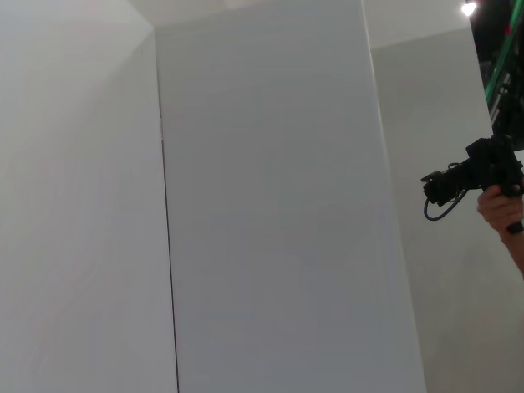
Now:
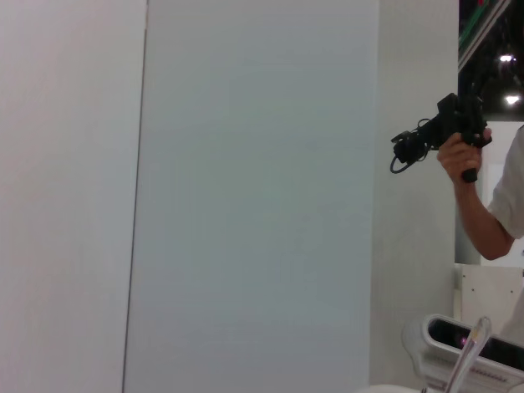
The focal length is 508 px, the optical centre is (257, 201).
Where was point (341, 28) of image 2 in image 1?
[344, 109]
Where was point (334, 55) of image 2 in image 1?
[342, 136]
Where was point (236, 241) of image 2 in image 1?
[277, 333]
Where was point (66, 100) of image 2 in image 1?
[94, 230]
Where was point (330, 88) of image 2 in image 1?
[343, 167]
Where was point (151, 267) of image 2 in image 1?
[199, 372]
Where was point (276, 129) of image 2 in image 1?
[298, 215]
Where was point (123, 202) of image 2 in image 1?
[163, 312]
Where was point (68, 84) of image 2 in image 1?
[93, 214]
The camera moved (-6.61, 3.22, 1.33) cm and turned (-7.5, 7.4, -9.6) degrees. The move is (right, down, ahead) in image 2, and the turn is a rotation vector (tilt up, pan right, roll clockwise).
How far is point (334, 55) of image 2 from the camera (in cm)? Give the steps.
Match in image 1: (342, 136)
Lens distortion: small
Without the rotation = (342, 136) rotated by (7.5, -7.4, 9.6) degrees = (292, 78)
Shift in x = 292 − 334 = -42 px
Pixels from centre = 292 − 257 = 35 px
Depth = (focal length × move right − pixels from centre × move ahead) / shift = (508 × (-6.61) − 35 × 1.33) / (-42) = (-3357.88 − 46.55) / (-42) = -3404.43 / (-42) = 81.1 cm
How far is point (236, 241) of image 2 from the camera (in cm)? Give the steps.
Match in image 1: (277, 333)
Lens distortion: small
Without the rotation = (277, 333) rotated by (7.5, -7.4, 9.6) degrees = (195, 261)
Shift in x = 195 − 236 = -41 px
Pixels from centre = 195 − 257 = -62 px
Depth = (focal length × move right − pixels from centre × move ahead) / shift = (508 × (-6.61) − (-62) × 1.33) / (-41) = (-3357.88 − (-82.46)) / (-41) = -3275.42 / (-41) = 79.9 cm
